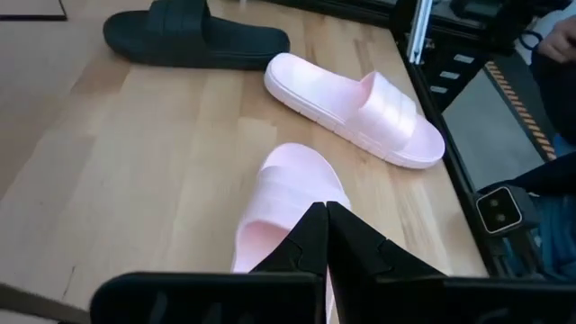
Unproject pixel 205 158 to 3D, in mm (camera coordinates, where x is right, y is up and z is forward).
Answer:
(-91, 7, 311)

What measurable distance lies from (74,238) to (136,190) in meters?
0.061

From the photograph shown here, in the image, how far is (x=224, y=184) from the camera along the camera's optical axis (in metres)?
0.299

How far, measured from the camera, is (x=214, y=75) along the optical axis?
0.390 m

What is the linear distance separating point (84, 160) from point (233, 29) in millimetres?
253

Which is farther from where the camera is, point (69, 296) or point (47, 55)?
point (47, 55)

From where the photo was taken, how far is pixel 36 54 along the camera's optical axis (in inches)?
13.22

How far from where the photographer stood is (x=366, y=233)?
7.6 centimetres

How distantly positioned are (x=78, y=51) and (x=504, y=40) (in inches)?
30.37

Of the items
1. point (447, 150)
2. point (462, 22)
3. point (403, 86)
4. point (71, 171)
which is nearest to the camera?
point (71, 171)

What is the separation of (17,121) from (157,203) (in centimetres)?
16.6

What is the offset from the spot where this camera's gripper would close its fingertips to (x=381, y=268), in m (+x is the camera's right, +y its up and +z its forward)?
(0.008, -0.002, -0.051)

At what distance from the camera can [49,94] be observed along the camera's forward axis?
0.310 metres

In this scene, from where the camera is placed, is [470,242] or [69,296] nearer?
[69,296]

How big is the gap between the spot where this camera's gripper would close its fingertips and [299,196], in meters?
0.140

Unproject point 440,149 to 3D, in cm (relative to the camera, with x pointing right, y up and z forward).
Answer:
(18.8, 1.9, 36.5)

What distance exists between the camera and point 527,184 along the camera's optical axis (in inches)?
26.75

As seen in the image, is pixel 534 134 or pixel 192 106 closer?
pixel 192 106

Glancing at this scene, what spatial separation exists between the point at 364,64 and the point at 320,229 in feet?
1.547

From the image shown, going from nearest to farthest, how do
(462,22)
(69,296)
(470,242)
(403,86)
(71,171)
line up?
(69,296), (71,171), (470,242), (403,86), (462,22)

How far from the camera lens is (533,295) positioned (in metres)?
0.035

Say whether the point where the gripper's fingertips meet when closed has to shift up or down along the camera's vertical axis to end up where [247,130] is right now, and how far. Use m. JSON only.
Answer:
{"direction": "up", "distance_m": 0.060}

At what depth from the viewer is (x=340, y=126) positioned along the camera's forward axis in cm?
36.7

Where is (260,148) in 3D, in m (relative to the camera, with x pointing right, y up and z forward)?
(-0.035, 0.020, 0.338)

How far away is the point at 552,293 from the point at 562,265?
734 mm

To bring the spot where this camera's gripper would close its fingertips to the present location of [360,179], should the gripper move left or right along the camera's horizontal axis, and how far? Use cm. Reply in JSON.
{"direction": "right", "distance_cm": 7.3}

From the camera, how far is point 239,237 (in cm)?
22.8
